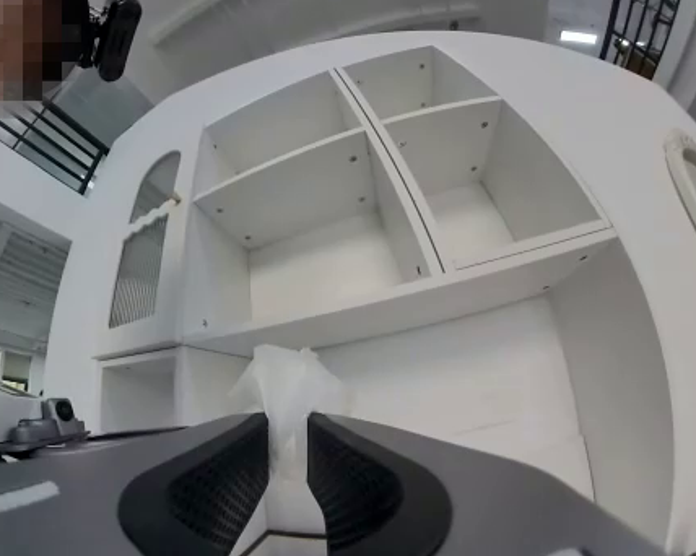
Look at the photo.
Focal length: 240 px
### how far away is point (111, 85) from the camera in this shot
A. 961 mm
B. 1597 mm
B

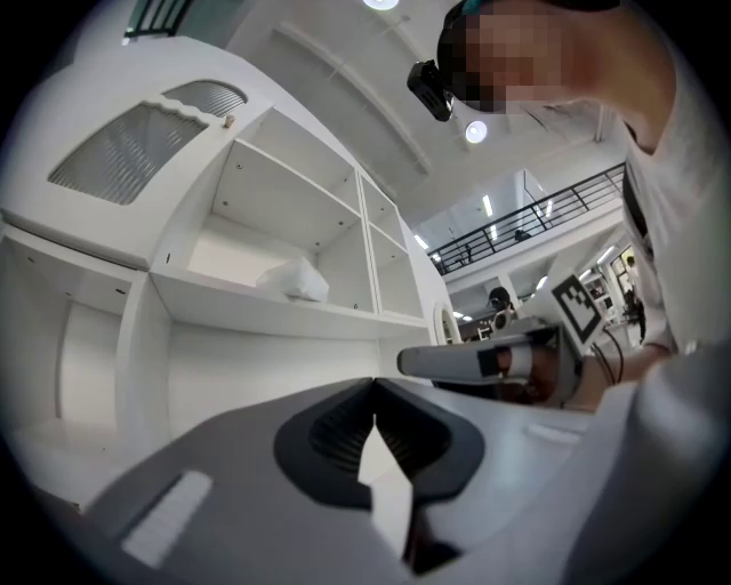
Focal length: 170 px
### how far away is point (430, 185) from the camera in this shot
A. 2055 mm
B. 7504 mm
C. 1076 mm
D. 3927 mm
D

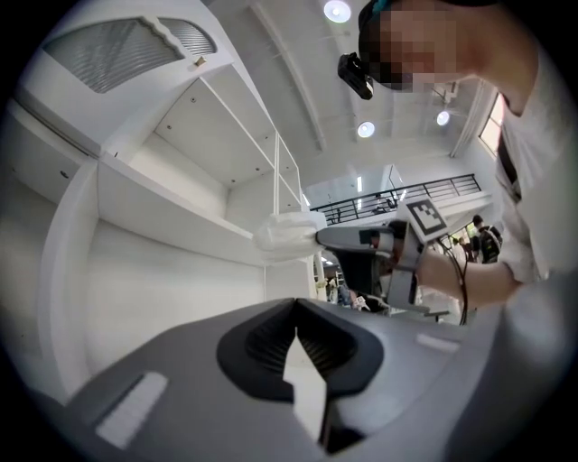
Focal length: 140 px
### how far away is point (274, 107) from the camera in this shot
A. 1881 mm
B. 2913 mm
B

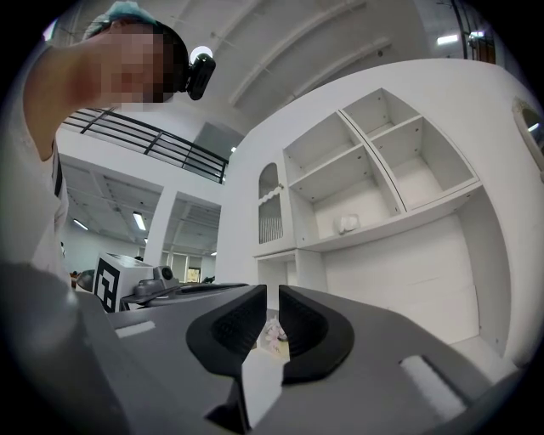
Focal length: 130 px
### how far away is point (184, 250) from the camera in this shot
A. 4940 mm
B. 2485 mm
A

